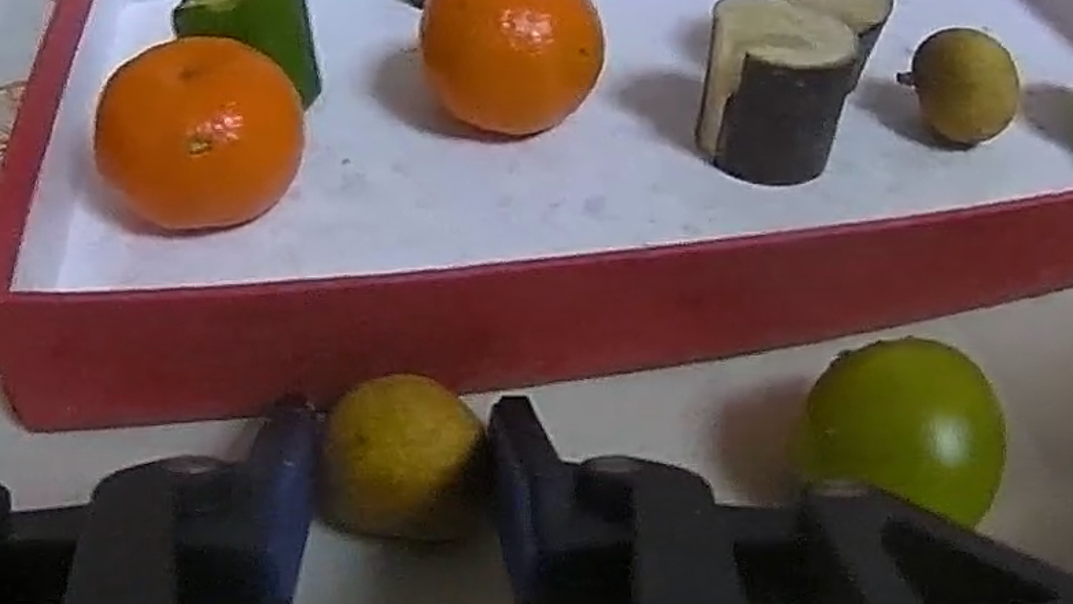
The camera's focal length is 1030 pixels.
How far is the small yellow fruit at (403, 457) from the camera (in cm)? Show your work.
Real span ≈ 2.4 cm
Edge pixels: (399, 539), (407, 376)
Span in pixels = sqrt((407 - 399)^2 + (539 - 376)^2) = 163 px
Depth = focal length * real span / span in pixels = 1030 * 2.4 / 163 = 15.2 cm
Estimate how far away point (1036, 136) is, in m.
0.241
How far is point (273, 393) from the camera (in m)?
0.170
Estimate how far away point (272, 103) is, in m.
0.210
